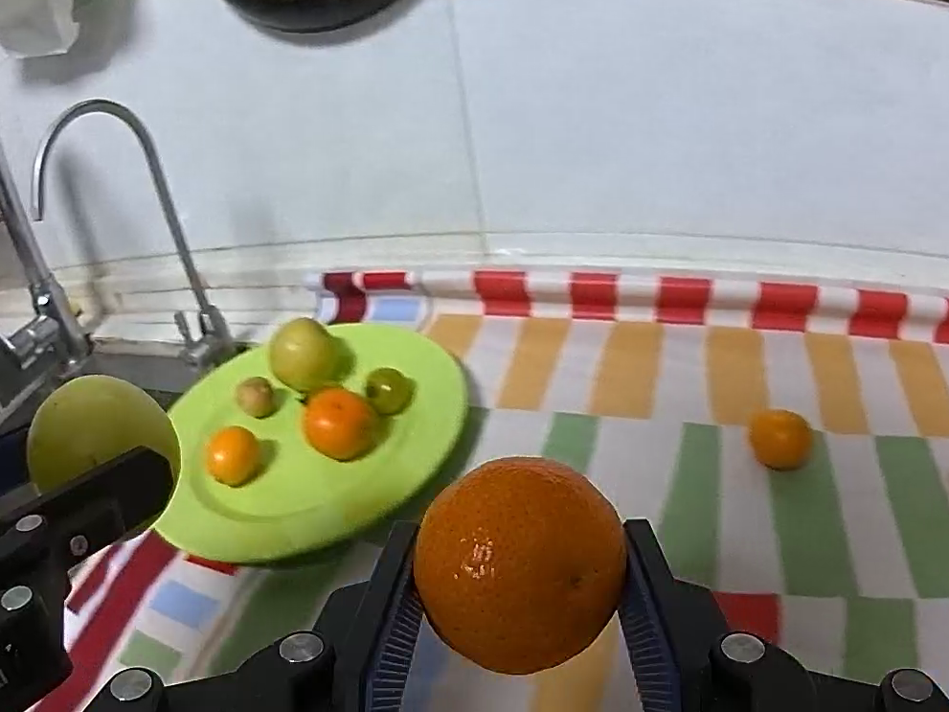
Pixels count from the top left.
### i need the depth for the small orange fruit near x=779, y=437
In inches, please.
11.2in

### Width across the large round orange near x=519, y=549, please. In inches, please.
1.5in

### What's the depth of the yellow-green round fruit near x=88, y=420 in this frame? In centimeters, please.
13.1cm

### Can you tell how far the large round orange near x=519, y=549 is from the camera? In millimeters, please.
91mm

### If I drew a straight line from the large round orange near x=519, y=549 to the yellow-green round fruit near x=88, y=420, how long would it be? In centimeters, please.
12.7cm

